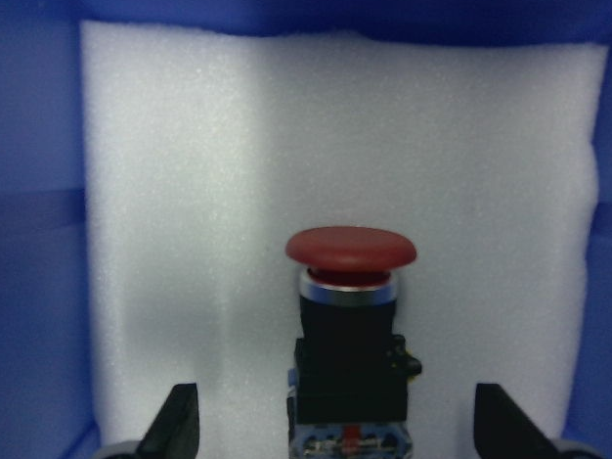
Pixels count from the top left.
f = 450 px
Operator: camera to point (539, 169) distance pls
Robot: About 15.4 centimeters
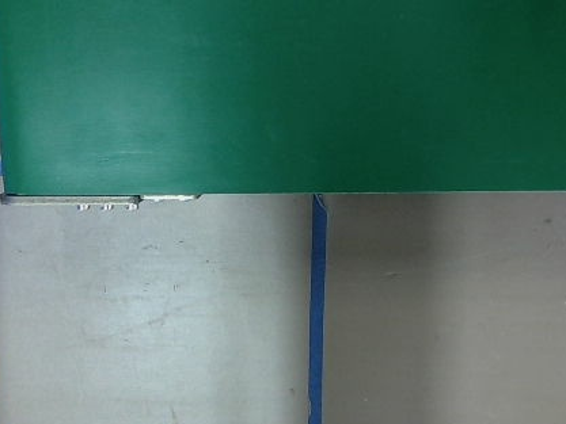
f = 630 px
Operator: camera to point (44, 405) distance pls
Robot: About 46.2 centimeters
